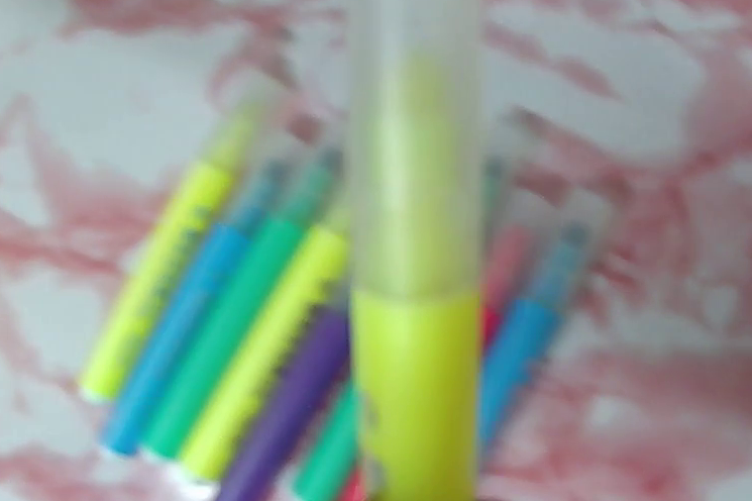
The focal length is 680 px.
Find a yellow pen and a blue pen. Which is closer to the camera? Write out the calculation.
Yellow pen: pixel (416, 22), depth ≈ 6.9 cm
Blue pen: pixel (528, 331), depth ≈ 18.4 cm
Compare the depths: 6.9 < 18.4
Closer: yellow pen
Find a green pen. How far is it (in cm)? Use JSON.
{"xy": [249, 284], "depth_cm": 20.5}
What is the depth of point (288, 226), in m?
0.21
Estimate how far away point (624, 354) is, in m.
0.19
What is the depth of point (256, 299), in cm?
20.4
